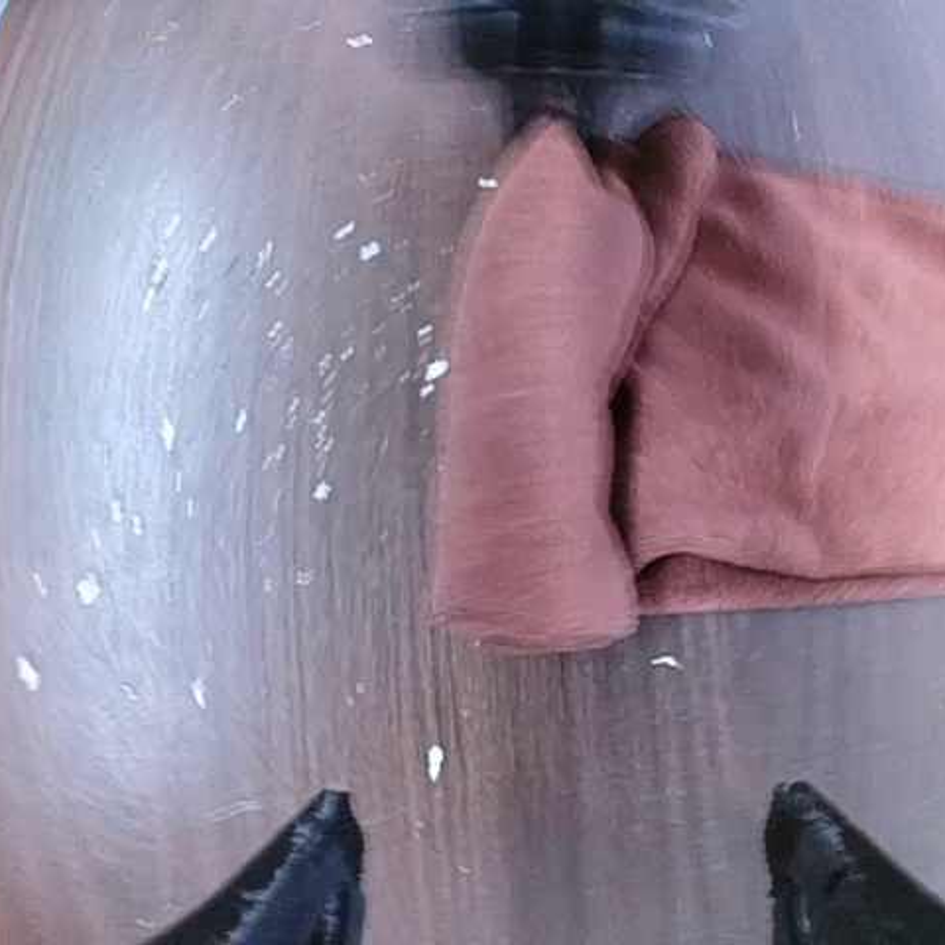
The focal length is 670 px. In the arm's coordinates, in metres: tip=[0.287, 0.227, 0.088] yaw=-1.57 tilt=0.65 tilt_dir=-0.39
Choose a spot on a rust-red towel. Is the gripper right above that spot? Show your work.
Rust-red towel: at (745, 384)
Where the gripper would land: (481, 729)
Gap right in the picture ≈ 0.076 m
Gap up in the picture ≈ 0.095 m
Picture right, in the arm's axes = (cos(yaw), sin(yaw)) = (cos(-1.57), sin(-1.57)) = (0.001, -1.000)
Picture up, in the arm's axes = (-sin(yaw), cos(yaw)) = (1.000, 0.001)
Move = gap right * picture right + gap up * picture up = 0.076 * (0.001, -1.000) + 0.095 * (1.000, 0.001) = (0.095, -0.076) m
New position = tip + move = (0.287, 0.227) + (0.095, -0.076) = (0.382, 0.151) m
Distance to move = sqrt(0.095^2 + (-0.076)^2) = 0.122 m
Lined up (within 0.02 m)? 0.122 >= 0.02, so no
